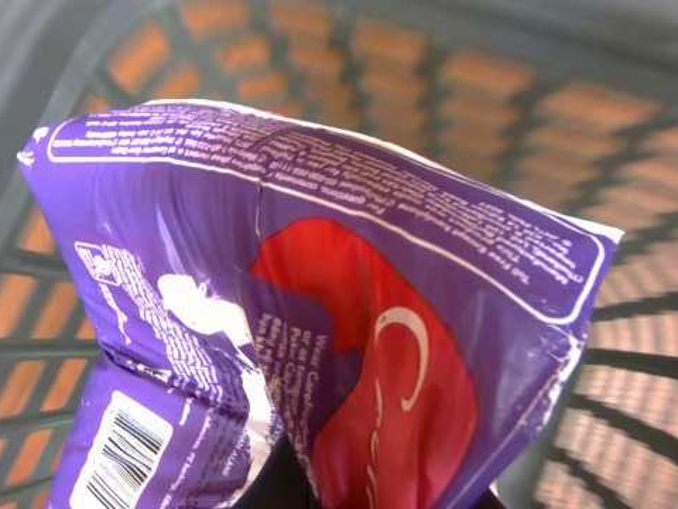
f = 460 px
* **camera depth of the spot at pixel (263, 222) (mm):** 81
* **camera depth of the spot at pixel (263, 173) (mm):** 81
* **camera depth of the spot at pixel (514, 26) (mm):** 117
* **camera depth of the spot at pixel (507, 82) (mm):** 139
